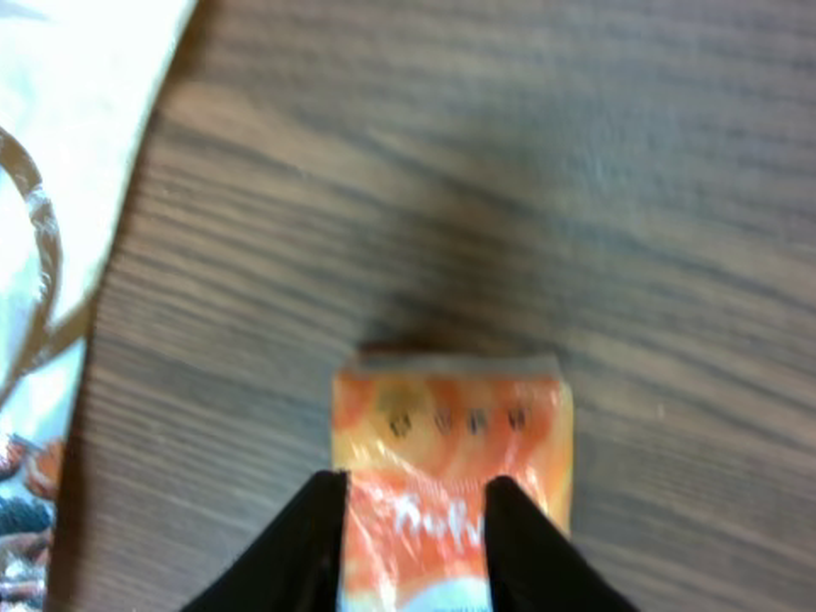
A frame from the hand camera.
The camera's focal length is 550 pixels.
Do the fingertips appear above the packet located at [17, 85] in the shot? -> no
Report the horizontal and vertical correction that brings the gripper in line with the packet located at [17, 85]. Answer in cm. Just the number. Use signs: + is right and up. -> [-8.9, 6.5]
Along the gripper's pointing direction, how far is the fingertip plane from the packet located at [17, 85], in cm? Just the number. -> 5.7
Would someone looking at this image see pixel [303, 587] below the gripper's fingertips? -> yes
